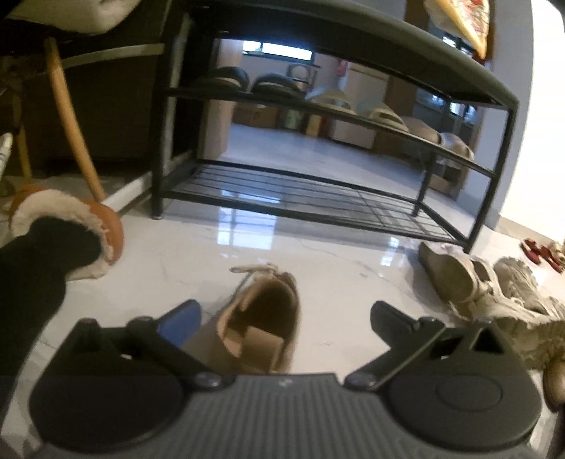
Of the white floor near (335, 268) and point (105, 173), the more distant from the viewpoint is point (105, 173).
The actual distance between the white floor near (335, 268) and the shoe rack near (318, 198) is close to 0.371 metres.
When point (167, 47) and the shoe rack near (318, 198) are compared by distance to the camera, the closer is point (167, 47).
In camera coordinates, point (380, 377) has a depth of 0.060 metres.
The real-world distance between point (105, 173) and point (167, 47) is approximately 0.469 metres.
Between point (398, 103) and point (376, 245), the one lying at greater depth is point (398, 103).
